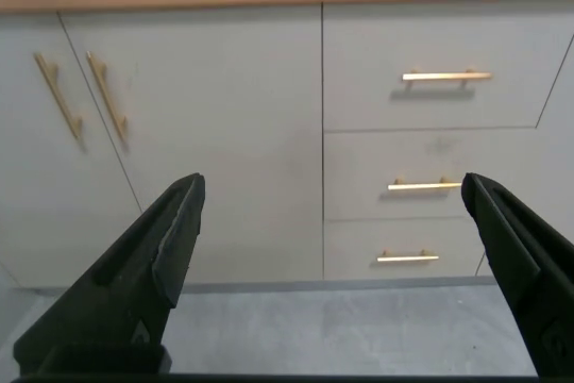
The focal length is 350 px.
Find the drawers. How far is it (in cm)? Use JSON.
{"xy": [438, 117], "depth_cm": 60.2}
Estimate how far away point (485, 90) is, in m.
0.576
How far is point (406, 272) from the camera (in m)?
0.854
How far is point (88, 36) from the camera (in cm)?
51.3
